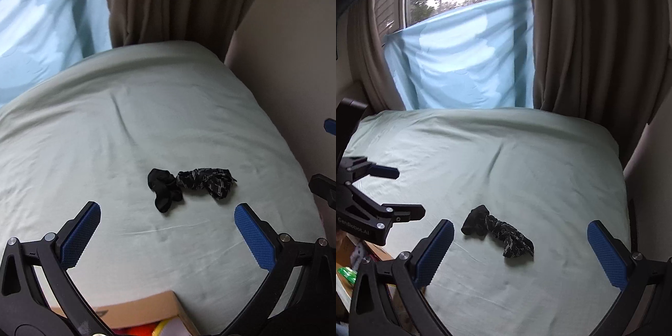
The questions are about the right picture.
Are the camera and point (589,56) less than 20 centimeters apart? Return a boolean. False
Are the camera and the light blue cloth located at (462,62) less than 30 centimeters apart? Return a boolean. False
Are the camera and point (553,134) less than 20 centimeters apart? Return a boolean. False
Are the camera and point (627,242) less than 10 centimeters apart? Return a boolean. False
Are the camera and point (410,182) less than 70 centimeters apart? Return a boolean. True
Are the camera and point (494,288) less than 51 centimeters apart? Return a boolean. True
